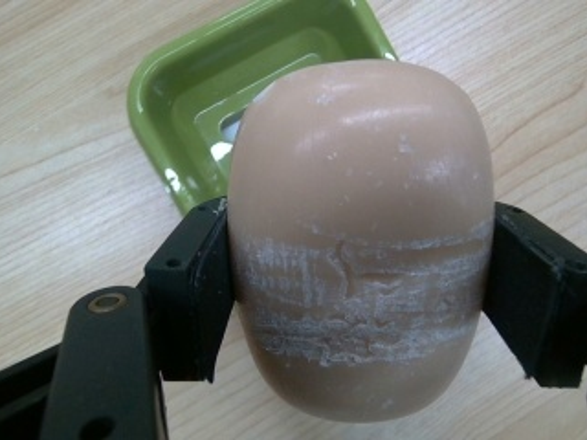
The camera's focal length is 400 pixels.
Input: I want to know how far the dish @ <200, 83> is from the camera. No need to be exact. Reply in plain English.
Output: The depth is 150 millimetres.
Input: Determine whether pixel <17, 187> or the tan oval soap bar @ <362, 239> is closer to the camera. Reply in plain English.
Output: The tan oval soap bar @ <362, 239> sits closer.
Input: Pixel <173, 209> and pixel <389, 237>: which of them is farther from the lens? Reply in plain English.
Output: The more distant is pixel <173, 209>.
